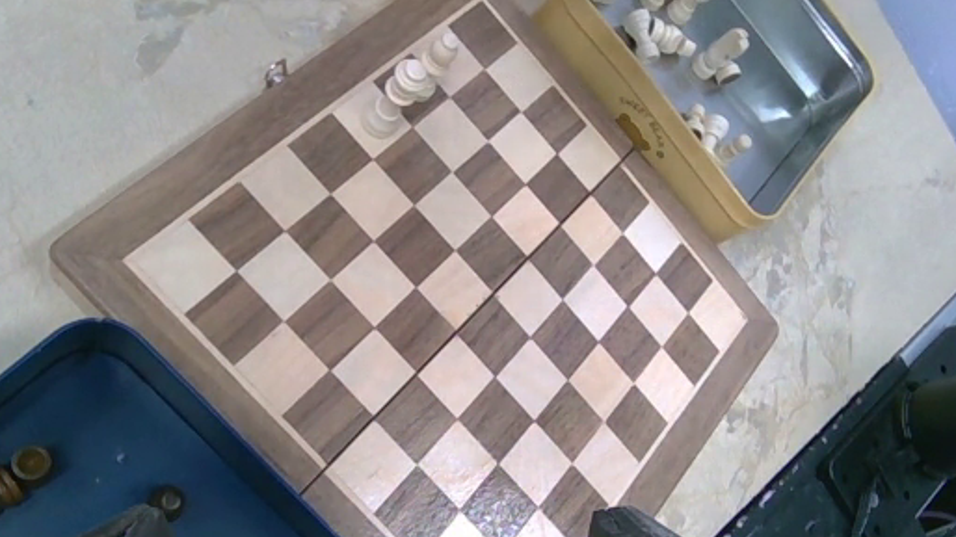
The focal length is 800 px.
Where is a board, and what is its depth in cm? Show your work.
Position in the image: (449, 307)
Opposite edges: (253, 102), (654, 508)
Size in pixels = √((654 − 253)² + (508 − 102)²) = 571 px
Physical size ≈ 28.3 cm
Depth = focal length × physical size ÷ size in pixels = 800 × 28.3 ÷ 571 = 39.6 cm
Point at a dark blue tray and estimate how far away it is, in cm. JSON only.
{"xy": [92, 400], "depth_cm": 33.1}
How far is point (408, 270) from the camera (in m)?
0.384
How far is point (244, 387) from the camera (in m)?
0.339
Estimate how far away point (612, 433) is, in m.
0.417
